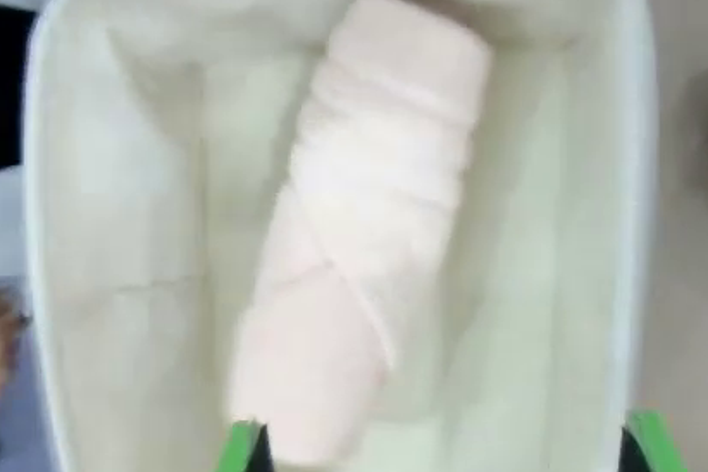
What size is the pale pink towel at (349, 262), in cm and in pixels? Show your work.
Actual size: about 21.0 cm
Edges: (292, 462), (423, 8)
Apparent size = sqrt((423 - 292)^2 + (462 - 8)^2) = 473 px
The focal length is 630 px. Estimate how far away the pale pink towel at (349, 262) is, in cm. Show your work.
Distance = focal length * actual size / apparent size = 630 * 21.0 / 473 = 28.0 cm
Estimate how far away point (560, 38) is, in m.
0.298
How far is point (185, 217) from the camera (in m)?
0.311
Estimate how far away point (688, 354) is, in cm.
32.6
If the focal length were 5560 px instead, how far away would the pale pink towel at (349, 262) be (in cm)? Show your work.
Distance = focal length * actual size / apparent size = 5560 * 21.0 / 473 = 246.8 cm
